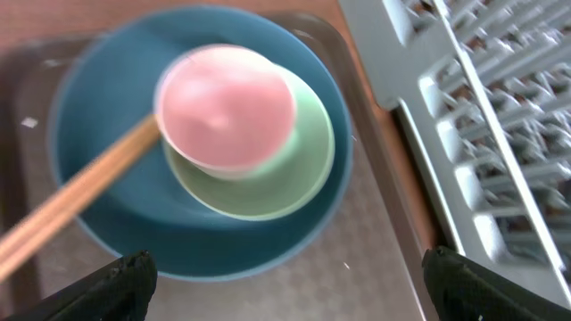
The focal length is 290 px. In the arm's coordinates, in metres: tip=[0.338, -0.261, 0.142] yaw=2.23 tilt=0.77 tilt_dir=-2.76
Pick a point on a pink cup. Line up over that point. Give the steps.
Pink cup: pixel (225, 102)
Going straight down, the gripper lands at: (243, 252)
Gap right in the picture ~ -0.020 m
Gap up in the picture ~ 0.087 m
Picture right, in the arm's axes = (cos(yaw), sin(yaw)) = (cos(2.23), sin(2.23)) = (-0.612, 0.790)
Picture up, in the arm's axes = (-sin(yaw), cos(yaw)) = (-0.790, -0.612)
Move = gap right * picture right + gap up * picture up = -0.020 * (-0.612, 0.790) + 0.087 * (-0.790, -0.612) = (-0.056, -0.069) m
New position = tip + move = (0.338, -0.261) + (-0.056, -0.069) = (0.282, -0.330) m
Length of the move = sqrt((-0.056)**2 + (-0.069)**2) = 0.089 m
Lined up before the move (within 0.02 m)? 0.089 >= 0.02, so no
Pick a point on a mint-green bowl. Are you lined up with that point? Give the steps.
Mint-green bowl: pixel (260, 197)
Going straight down, the gripper lands at: (243, 252)
Gap right in the picture ~ 0.011 m
Gap up in the picture ~ 0.038 m
Picture right, in the arm's axes = (cos(yaw), sin(yaw)) = (cos(2.23), sin(2.23)) = (-0.612, 0.790)
Picture up, in the arm's axes = (-sin(yaw), cos(yaw)) = (-0.790, -0.612)
Move = gap right * picture right + gap up * picture up = 0.011 * (-0.612, 0.790) + 0.038 * (-0.790, -0.612) = (-0.037, -0.015) m
New position = tip + move = (0.338, -0.261) + (-0.037, -0.015) = (0.301, -0.276) m
Length of the move = sqrt((-0.037)**2 + (-0.015)**2) = 0.040 m
Lined up (within 0.02 m)? 0.040 >= 0.02, so no
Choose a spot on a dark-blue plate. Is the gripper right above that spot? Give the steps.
Dark-blue plate: pixel (207, 246)
Going straight down, the gripper lands at: (243, 252)
Gap right in the picture ~ -0.024 m
Gap up in the picture ~ 0.003 m
Picture right, in the arm's axes = (cos(yaw), sin(yaw)) = (cos(2.23), sin(2.23)) = (-0.612, 0.790)
Picture up, in the arm's axes = (-sin(yaw), cos(yaw)) = (-0.790, -0.612)
Move = gap right * picture right + gap up * picture up = -0.024 * (-0.612, 0.790) + 0.003 * (-0.790, -0.612) = (0.012, -0.021) m
New position = tip + move = (0.338, -0.261) + (0.012, -0.021) = (0.350, -0.282) m
Length of the move = sqrt(0.012**2 + (-0.021)**2) = 0.024 m
Lined up (within 0.02 m)? 0.024 >= 0.02, so no
